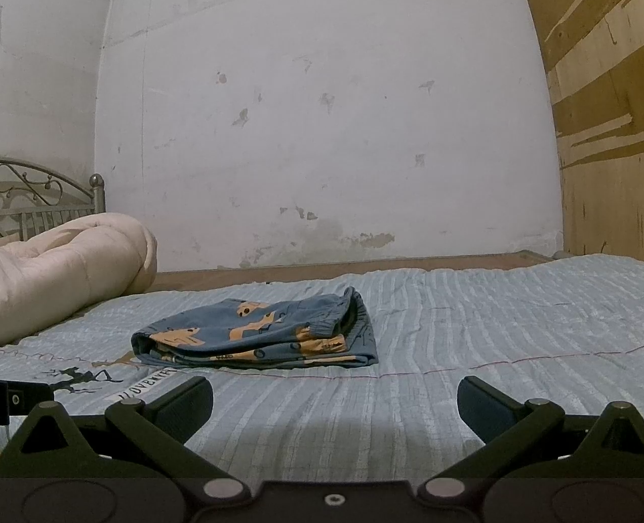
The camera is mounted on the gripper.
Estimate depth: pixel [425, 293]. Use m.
0.537 metres, roughly.
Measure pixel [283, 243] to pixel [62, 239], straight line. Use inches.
My estimate is 37.1 inches.
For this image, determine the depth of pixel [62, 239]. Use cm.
The depth is 96.5 centimetres.
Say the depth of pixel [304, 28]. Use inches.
Approximately 60.1 inches.
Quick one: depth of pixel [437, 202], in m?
Around 1.494 metres.
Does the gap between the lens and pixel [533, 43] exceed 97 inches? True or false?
False
